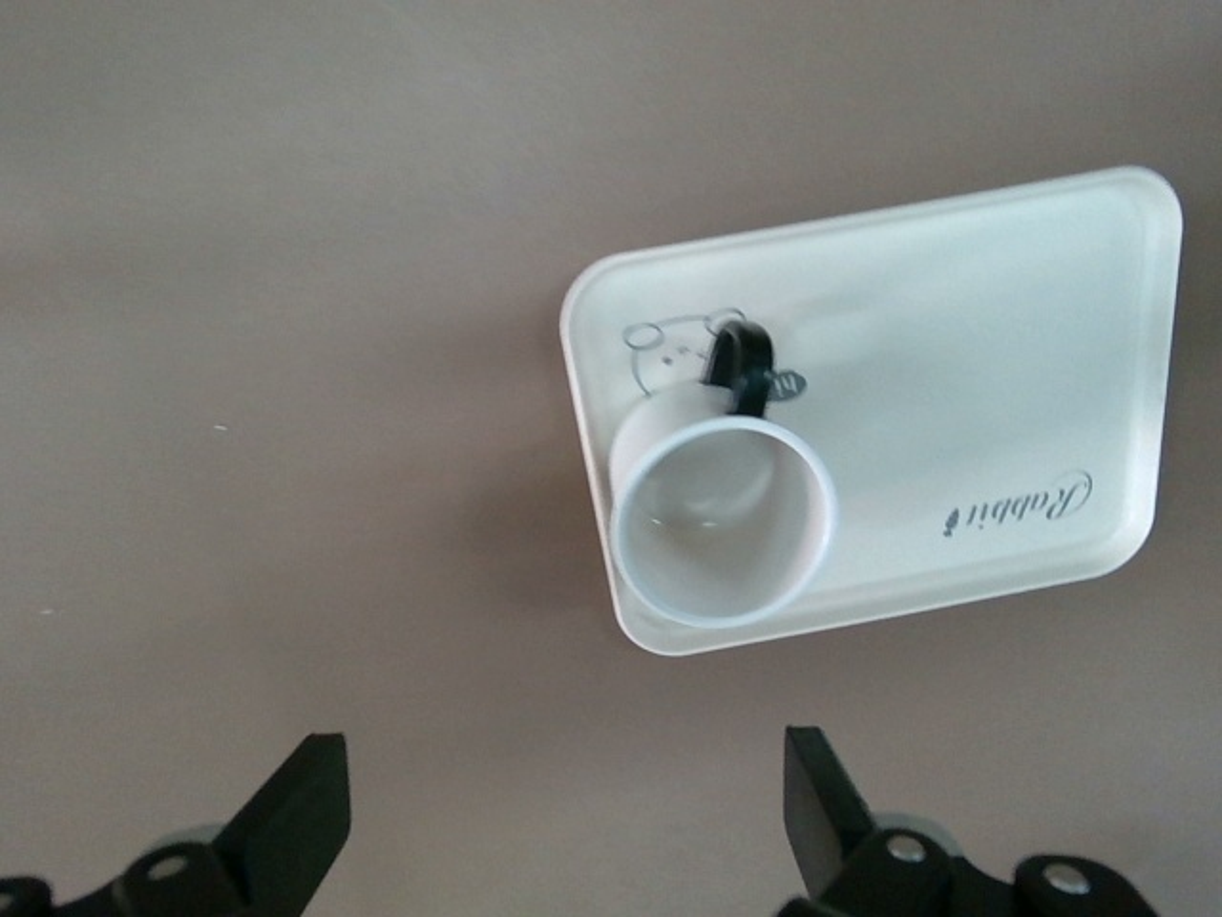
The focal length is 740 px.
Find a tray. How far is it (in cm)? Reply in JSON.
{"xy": [995, 346], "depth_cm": 38.0}
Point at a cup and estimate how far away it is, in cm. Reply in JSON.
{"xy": [722, 526], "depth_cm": 39.6}
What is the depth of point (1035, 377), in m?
0.387
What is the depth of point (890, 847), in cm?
10.4
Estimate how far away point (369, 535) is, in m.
0.388
